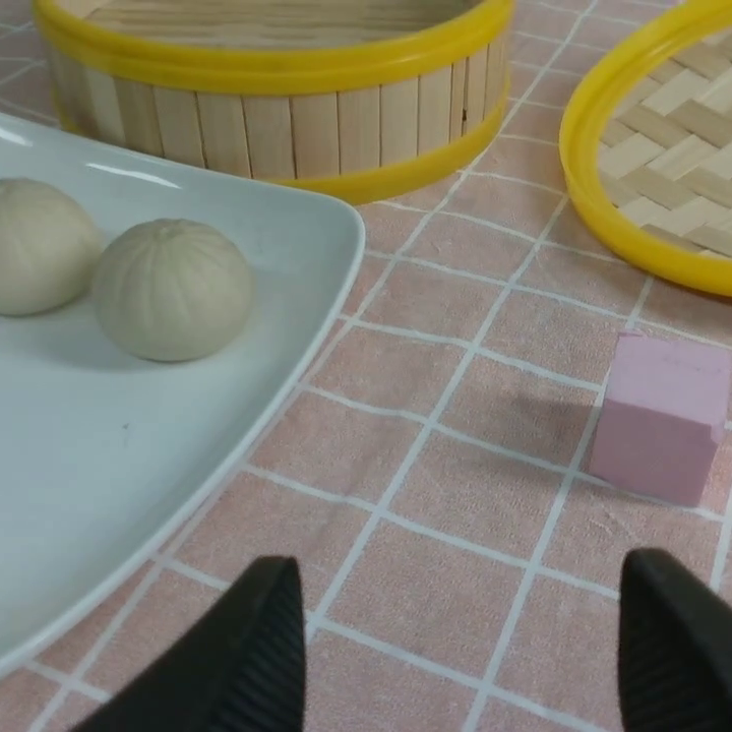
the pink cube near (662, 420) width (real): 34 mm
length (the pink cube near (662, 420)): 49 mm
foreground pick, the steamer basket near (332, 98) vs the pink cube near (662, 420): the pink cube
the pink cube near (662, 420) ↔ the steamer basket near (332, 98) distance: 194 mm
